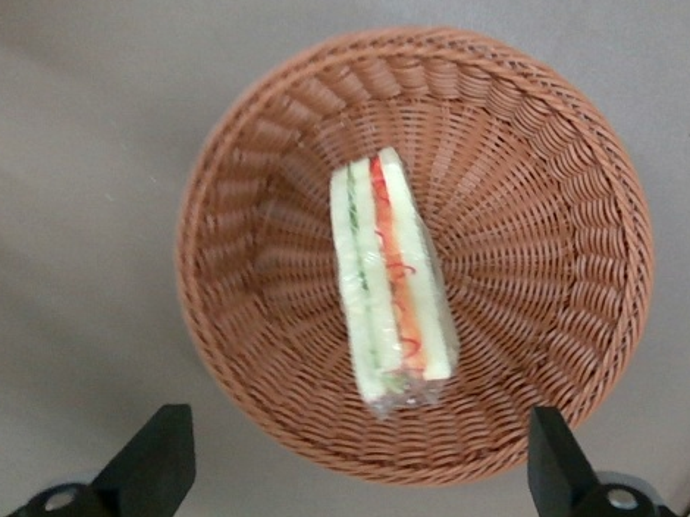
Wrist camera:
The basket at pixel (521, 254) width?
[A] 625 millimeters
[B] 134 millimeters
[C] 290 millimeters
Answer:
[C] 290 millimeters
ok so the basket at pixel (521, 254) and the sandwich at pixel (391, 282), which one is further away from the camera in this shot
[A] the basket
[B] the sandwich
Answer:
[A] the basket
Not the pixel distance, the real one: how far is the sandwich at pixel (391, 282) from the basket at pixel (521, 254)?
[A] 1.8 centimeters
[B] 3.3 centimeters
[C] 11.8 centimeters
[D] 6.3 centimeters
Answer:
[C] 11.8 centimeters
